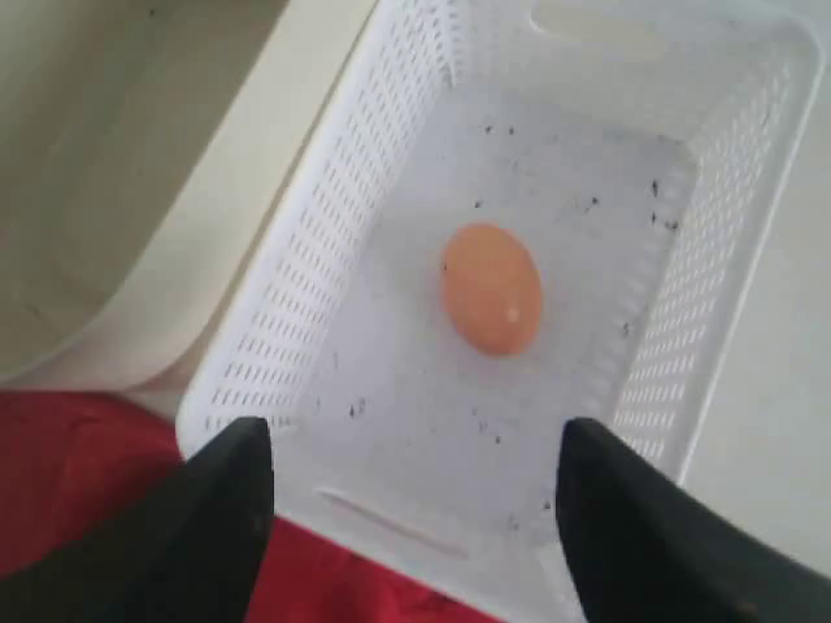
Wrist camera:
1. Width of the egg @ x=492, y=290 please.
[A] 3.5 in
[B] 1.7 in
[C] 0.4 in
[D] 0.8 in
[B] 1.7 in
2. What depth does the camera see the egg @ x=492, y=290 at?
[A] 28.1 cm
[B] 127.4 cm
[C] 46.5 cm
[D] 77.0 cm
[A] 28.1 cm
